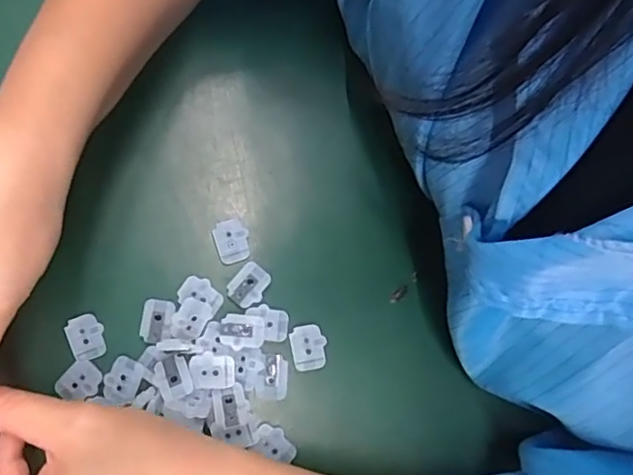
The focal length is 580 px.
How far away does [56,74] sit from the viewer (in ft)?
0.701

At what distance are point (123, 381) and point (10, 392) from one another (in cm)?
5.7

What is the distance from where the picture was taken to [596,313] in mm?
220

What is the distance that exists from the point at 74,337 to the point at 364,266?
0.151 m

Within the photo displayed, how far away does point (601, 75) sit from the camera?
194mm

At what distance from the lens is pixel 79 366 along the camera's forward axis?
266 millimetres

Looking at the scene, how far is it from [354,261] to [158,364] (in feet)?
0.373

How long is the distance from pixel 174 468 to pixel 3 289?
9.1 centimetres

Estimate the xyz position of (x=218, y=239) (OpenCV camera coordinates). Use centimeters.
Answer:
(-5.1, 0.1, 28.9)

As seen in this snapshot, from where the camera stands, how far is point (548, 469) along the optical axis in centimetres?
24.1

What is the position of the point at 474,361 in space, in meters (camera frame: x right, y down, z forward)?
(0.071, 0.057, 0.278)

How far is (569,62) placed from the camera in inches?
7.70

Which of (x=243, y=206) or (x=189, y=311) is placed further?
(x=243, y=206)

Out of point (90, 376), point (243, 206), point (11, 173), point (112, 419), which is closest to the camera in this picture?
point (11, 173)

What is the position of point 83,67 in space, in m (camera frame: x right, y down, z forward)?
(-0.093, -0.067, 0.218)

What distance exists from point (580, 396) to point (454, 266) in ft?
0.233

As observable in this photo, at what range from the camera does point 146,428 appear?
0.217 metres

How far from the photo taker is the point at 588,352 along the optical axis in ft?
0.763

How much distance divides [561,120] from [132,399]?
0.212m

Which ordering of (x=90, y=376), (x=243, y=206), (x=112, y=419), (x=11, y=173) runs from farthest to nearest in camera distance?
(x=243, y=206), (x=90, y=376), (x=112, y=419), (x=11, y=173)

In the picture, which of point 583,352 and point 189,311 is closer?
point 583,352

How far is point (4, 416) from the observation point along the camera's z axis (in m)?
0.212

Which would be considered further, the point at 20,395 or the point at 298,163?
the point at 298,163
